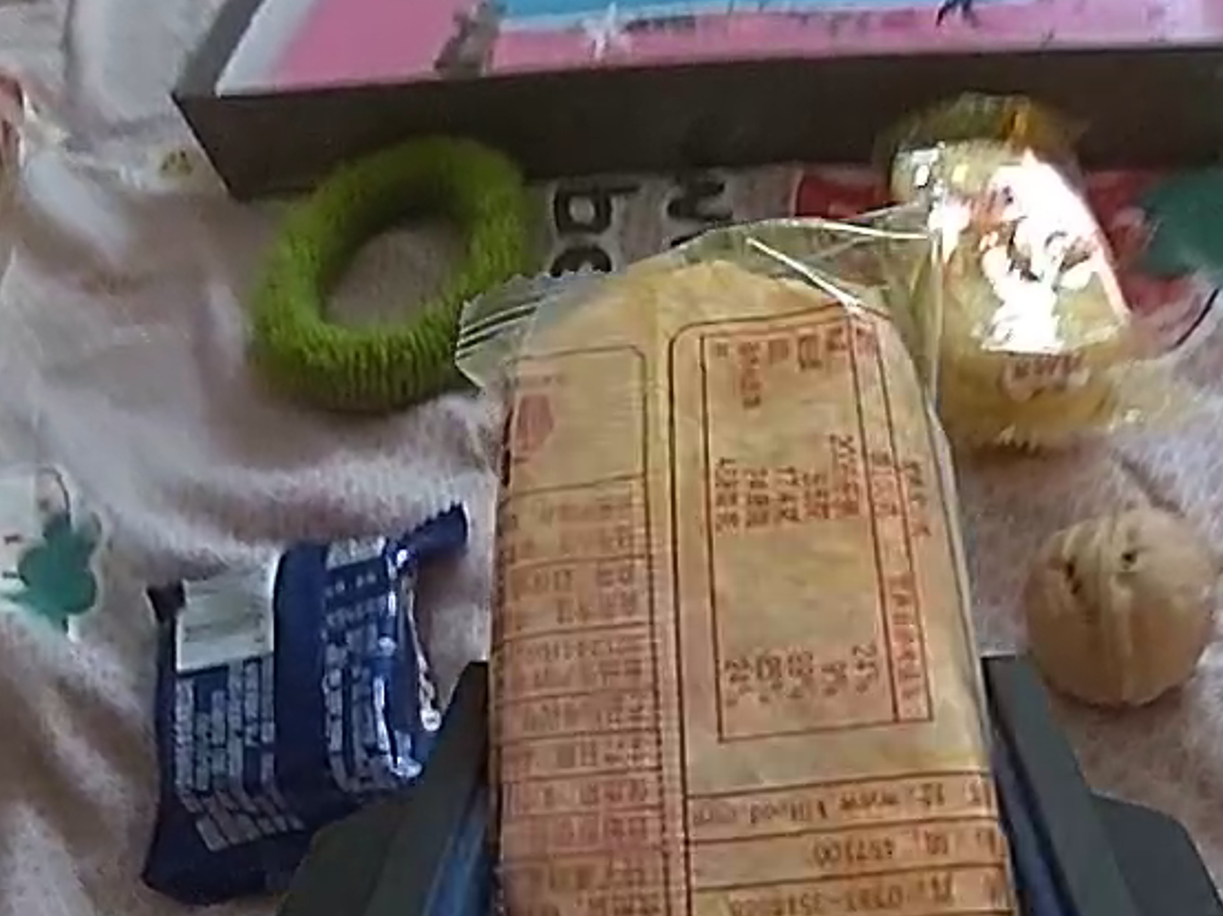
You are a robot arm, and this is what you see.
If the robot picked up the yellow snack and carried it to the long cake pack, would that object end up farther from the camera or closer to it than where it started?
Closer
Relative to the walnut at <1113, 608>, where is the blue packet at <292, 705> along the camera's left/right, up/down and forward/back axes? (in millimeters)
Left by 142 mm, down by 23 mm, forward by 20 mm
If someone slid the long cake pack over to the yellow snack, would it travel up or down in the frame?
Up
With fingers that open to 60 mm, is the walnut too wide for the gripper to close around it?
No
